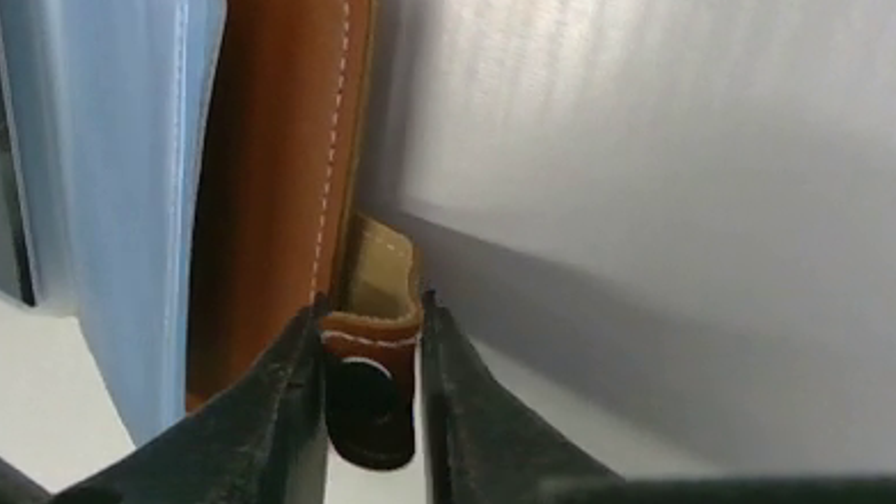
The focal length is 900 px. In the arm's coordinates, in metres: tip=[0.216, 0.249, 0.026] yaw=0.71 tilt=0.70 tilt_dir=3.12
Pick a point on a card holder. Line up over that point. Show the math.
Card holder: pixel (280, 239)
Where the gripper would land: (375, 330)
Error right in the picture ~ -0.017 m
Error up in the picture ~ 0.014 m
Picture right, in the arm's axes = (cos(yaw), sin(yaw)) = (cos(0.71), sin(0.71)) = (0.758, 0.652)
Picture up, in the arm's axes = (-sin(yaw), cos(yaw)) = (-0.652, 0.758)
Move = error right * picture right + error up * picture up = -0.017 * (0.758, 0.652) + 0.014 * (-0.652, 0.758) = (-0.022, 0.000) m
New position = tip + move = (0.216, 0.249) + (-0.022, 0.000) = (0.194, 0.249) m
Length of the move = sqrt((-0.022)**2 + 0.000**2) = 0.022 m
Lined up before the move (within 0.02 m)? 0.022 >= 0.02, so no
